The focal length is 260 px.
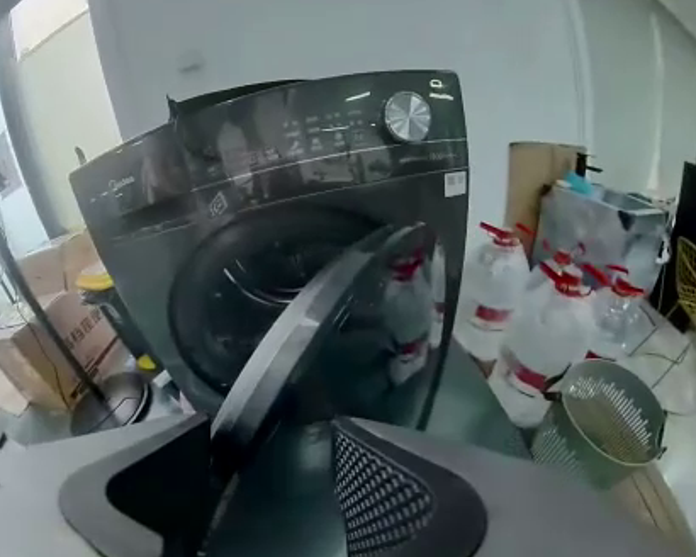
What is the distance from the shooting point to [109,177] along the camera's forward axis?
0.783 feet

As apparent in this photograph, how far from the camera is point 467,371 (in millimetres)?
911

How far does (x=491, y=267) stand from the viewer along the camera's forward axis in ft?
2.960

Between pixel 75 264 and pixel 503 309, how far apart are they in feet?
6.023

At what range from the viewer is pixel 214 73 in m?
0.728

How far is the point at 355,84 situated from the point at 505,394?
0.923 metres

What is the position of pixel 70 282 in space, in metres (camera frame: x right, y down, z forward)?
(-1.234, 0.000, 0.732)

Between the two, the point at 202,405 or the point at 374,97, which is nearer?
the point at 374,97

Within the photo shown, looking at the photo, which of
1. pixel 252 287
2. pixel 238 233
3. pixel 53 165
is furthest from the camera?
pixel 53 165

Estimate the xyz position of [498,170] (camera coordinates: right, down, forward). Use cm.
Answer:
(72.1, -49.6, 115.6)

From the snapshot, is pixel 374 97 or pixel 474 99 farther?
pixel 474 99

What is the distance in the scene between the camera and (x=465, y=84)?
952 mm

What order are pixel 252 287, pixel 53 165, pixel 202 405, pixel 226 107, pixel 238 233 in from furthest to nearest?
1. pixel 53 165
2. pixel 202 405
3. pixel 252 287
4. pixel 238 233
5. pixel 226 107

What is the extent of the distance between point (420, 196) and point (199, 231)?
30.4cm

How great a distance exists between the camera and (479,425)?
72.5cm

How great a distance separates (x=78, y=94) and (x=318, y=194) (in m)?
1.633

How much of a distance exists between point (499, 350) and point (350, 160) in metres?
0.813

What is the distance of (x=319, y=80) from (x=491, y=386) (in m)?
0.980

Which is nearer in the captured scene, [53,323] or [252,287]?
[252,287]

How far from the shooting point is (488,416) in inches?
29.35

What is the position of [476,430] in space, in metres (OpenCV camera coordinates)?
(0.411, 0.443, 0.711)

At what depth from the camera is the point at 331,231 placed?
345 millimetres

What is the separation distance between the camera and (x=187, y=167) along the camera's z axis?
0.262 meters
